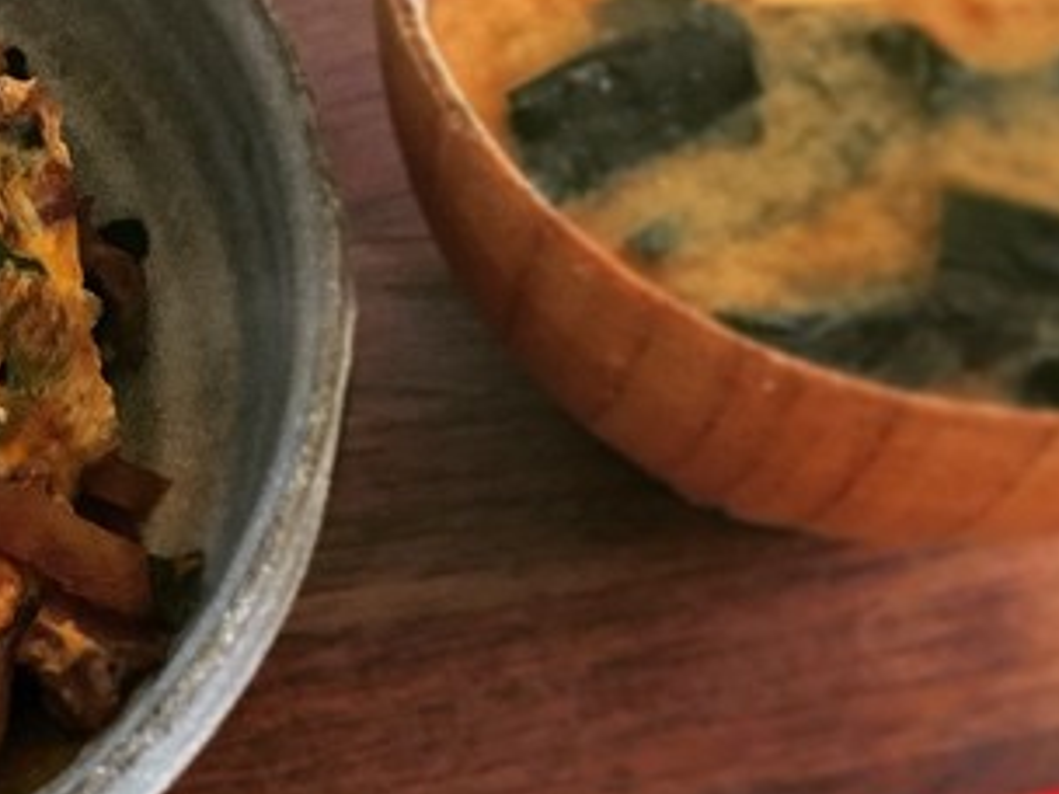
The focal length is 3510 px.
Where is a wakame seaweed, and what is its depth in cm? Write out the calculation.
Position in the image: (635, 88)
Edges: (520, 161), (743, 22)
Span in the image = √((743 − 520)² + (161 − 22)²) = 263 px
Actual span ≈ 3.0 cm
Depth = focal length × actual span ÷ span in the image = 3510 × 3.0 ÷ 263 = 40.0 cm
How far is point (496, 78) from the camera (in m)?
0.402
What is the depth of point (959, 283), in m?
0.385
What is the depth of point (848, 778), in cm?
39.3
